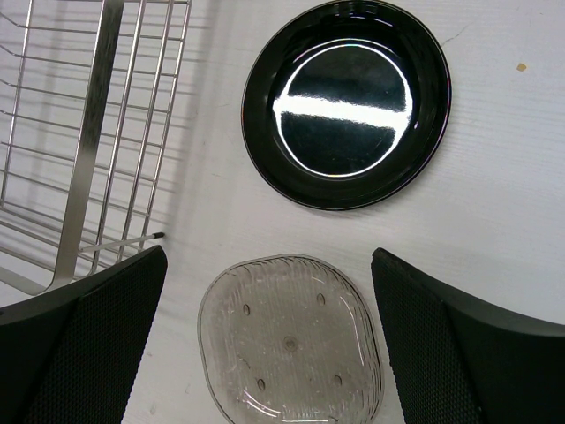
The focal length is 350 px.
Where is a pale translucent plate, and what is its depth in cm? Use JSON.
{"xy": [289, 349], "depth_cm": 27.9}
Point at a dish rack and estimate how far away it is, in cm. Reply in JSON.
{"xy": [109, 40], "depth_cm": 20.4}
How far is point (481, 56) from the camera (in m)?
0.229
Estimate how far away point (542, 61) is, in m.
0.217
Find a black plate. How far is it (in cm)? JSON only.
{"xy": [348, 96], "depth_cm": 25.2}
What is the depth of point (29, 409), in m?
0.072
